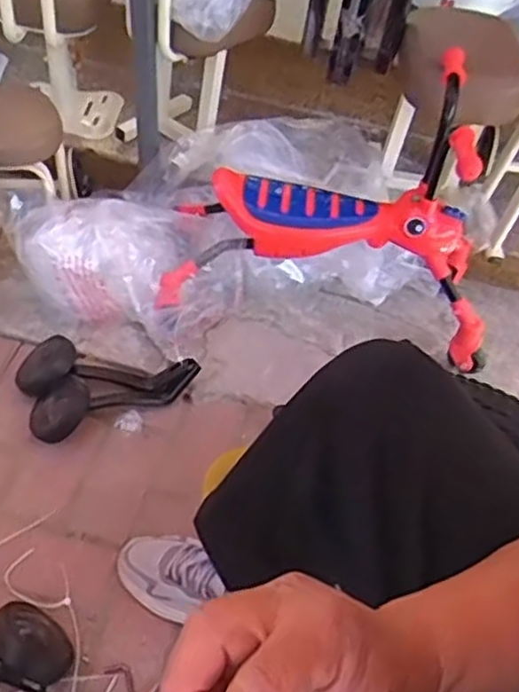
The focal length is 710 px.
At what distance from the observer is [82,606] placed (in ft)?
3.000

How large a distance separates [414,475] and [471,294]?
89.7 cm

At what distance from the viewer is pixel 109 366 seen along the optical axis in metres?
1.177

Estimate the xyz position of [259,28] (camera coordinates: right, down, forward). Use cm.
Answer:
(-0.2, -57.1, 127.9)

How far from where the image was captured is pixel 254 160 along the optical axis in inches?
49.33

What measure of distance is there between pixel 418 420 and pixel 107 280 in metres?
0.660

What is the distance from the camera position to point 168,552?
0.936 metres

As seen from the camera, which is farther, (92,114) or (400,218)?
(92,114)

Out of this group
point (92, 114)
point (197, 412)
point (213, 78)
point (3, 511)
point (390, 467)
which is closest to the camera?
point (390, 467)

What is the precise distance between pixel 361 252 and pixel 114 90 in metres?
0.664

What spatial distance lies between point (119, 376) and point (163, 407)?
8.8 centimetres

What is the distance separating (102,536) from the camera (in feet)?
3.256

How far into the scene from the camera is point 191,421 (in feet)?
3.705

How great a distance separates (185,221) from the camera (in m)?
1.176

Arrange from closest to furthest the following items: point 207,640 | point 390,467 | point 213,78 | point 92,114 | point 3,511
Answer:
point 207,640 < point 390,467 < point 3,511 < point 213,78 < point 92,114

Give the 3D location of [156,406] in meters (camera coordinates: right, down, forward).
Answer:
(-0.166, 0.098, 1.124)

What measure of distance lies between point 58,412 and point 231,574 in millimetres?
384

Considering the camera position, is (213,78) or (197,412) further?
(213,78)

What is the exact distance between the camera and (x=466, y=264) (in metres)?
1.376

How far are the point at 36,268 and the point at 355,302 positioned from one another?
1.877 ft

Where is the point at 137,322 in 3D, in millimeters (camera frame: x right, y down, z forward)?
(-212, -40, 1207)

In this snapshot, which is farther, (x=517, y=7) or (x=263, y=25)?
(x=517, y=7)

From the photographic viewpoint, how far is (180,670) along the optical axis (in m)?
0.299
